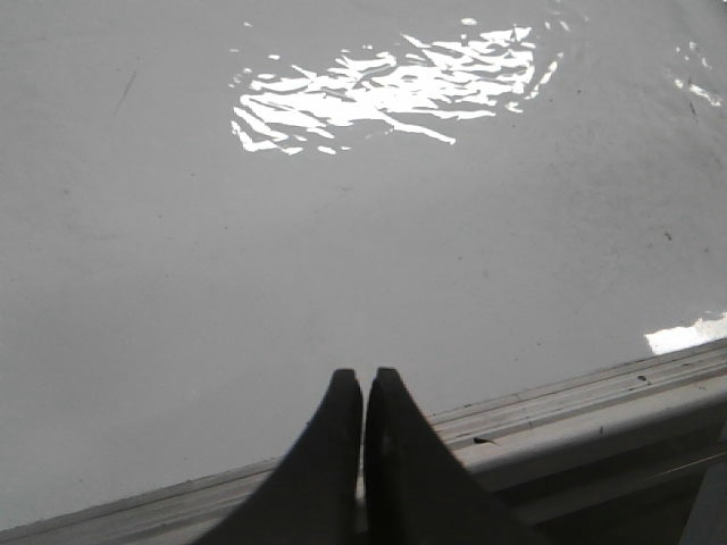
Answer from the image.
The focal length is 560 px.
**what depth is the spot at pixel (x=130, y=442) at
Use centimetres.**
15.5 centimetres

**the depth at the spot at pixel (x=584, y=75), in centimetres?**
21.2 centimetres

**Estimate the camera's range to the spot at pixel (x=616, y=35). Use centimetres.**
21.8 centimetres

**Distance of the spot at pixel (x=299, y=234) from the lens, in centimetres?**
17.8 centimetres

